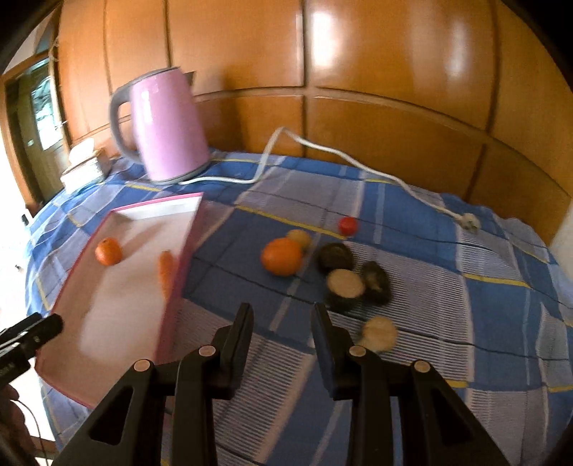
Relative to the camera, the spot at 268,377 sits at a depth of 6.3 inches.
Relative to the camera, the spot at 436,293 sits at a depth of 8.4 inches.
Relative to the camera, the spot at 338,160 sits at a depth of 16.8 inches.
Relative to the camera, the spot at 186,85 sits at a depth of 12.1 inches.
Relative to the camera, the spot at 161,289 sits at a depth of 8.2 inches.
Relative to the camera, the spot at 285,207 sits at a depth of 12.8 inches.
